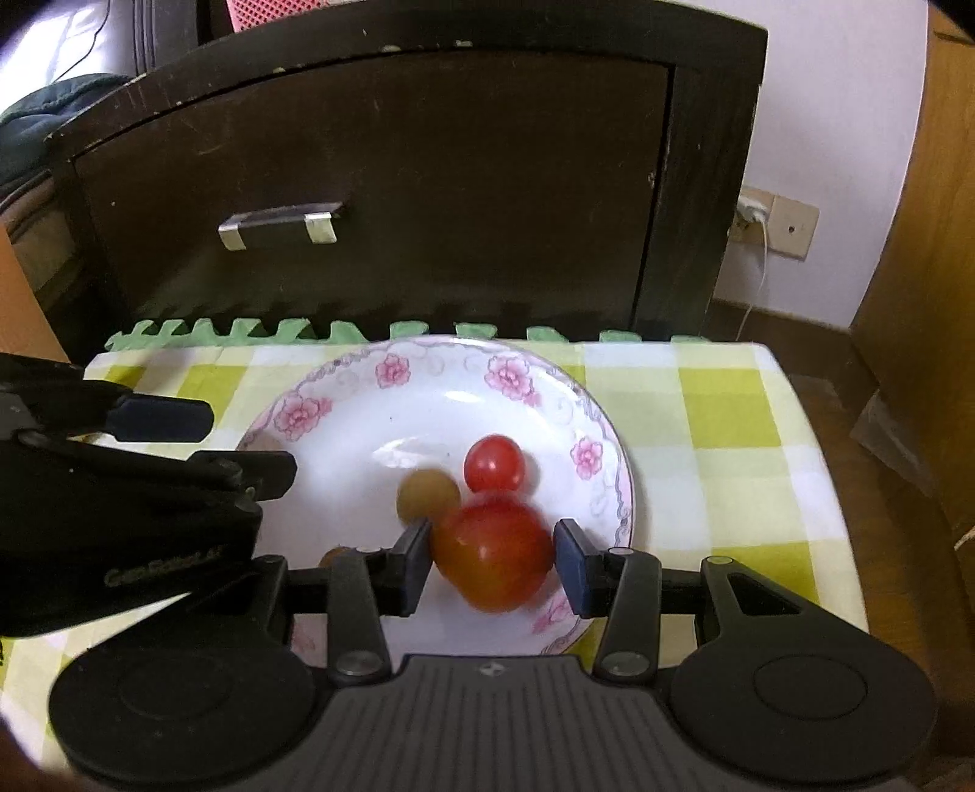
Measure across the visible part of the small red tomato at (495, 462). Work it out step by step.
Real size ≈ 2.7 cm
Edges: (464, 464), (525, 462)
Size in pixels = √((525 - 464)² + (464 - 462)²) = 61 px
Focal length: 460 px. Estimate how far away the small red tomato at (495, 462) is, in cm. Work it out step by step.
Depth = focal length × real size / size in pixels = 460 × 2.7 / 61 = 20.4 cm
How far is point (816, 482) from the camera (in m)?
0.203
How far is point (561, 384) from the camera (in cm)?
21.7
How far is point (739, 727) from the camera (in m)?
0.040
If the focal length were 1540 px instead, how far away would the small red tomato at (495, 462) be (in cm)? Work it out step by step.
Depth = focal length × real size / size in pixels = 1540 × 2.7 / 61 = 68.2 cm
